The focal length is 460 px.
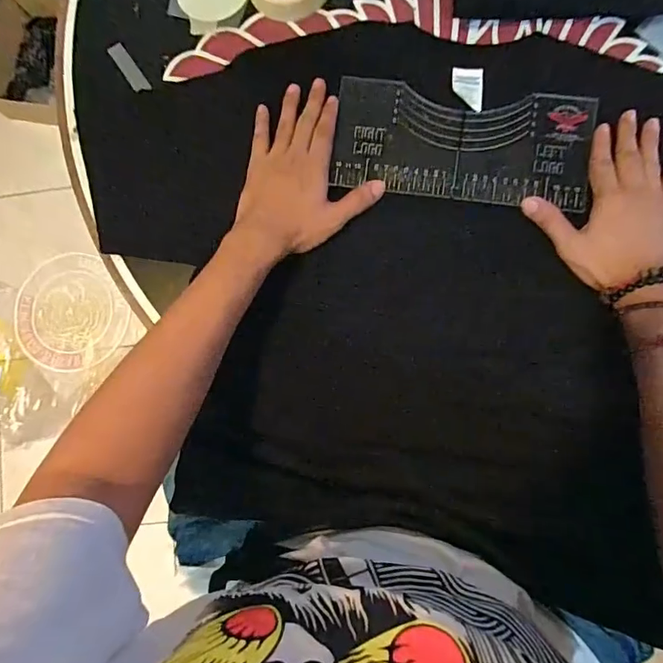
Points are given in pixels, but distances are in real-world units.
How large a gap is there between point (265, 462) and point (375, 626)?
0.21 m

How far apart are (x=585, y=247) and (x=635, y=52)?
0.759 feet

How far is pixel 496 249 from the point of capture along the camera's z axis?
464mm

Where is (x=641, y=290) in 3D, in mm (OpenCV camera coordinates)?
(268, -35, 383)

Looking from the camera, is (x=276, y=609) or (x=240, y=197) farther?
(x=240, y=197)

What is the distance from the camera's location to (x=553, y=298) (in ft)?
1.43

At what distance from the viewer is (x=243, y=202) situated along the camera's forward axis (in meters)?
0.47

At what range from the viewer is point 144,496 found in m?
0.36

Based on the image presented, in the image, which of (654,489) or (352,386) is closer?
(654,489)

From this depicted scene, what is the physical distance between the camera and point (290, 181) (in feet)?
1.52

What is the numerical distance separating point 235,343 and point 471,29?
0.42m

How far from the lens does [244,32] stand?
523 mm

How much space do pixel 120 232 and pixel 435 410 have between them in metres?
0.38

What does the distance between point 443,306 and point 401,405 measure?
0.376 feet

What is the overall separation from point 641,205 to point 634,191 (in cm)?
1.6

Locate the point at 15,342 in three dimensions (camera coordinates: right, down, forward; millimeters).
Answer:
(-756, 28, 1138)

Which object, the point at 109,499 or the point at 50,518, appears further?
the point at 109,499

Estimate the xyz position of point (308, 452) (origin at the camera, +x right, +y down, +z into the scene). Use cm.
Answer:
(-2.2, 12.5, 46.7)

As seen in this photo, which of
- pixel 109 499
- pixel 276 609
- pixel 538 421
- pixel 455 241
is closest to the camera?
pixel 276 609

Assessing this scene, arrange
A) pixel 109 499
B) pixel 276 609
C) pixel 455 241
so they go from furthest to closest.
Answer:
pixel 455 241 > pixel 109 499 > pixel 276 609

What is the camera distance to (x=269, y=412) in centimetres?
46.9

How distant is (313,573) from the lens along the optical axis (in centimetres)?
34.1

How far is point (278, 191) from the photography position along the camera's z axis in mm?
458
